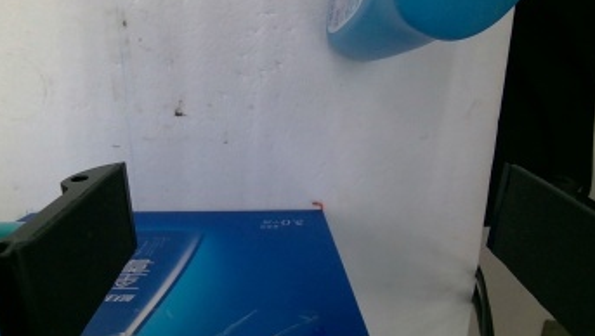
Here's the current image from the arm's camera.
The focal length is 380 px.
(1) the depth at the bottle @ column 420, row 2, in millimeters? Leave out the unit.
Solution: 133
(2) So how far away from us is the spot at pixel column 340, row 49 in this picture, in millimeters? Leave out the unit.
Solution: 272
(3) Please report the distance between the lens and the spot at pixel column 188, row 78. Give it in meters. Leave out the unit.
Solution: 0.286
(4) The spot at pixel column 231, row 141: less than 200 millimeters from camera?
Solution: No
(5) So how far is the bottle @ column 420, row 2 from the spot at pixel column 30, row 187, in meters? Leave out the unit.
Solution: 0.317
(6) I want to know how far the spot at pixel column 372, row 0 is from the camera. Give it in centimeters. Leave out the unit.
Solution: 16.1
